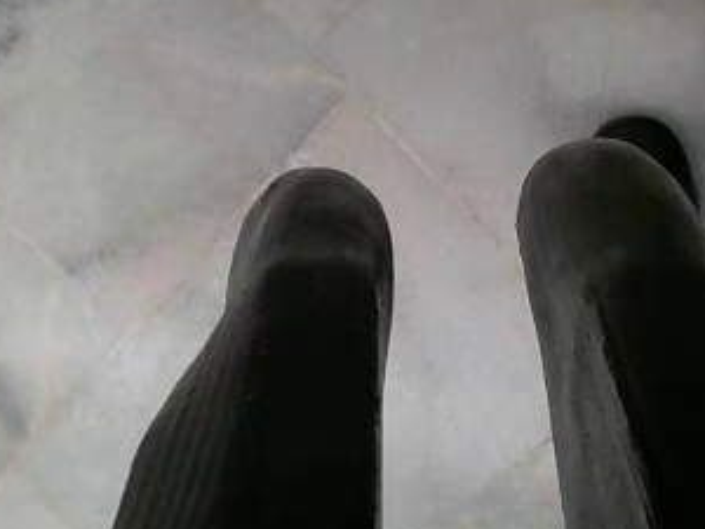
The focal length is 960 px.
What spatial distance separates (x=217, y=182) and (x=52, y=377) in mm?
205

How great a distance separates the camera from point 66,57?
0.694 meters

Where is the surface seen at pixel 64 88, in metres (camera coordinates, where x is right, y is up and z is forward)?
(-0.208, 0.128, 0.700)

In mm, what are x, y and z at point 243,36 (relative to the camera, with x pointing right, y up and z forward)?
(-76, 159, 665)

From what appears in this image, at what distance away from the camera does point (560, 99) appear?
63.6 cm

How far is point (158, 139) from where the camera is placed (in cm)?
69.5

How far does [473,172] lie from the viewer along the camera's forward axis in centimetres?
65.8

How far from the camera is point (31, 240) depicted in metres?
0.734

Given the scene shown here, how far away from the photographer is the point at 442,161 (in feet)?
2.166

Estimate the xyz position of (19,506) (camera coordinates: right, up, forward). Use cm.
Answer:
(-26.1, -18.9, 79.4)

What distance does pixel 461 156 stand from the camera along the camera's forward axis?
0.657 metres

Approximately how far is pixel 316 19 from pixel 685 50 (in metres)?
0.247

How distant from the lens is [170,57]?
67.9 cm

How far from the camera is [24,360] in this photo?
0.760 meters

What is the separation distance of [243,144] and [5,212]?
19.3cm
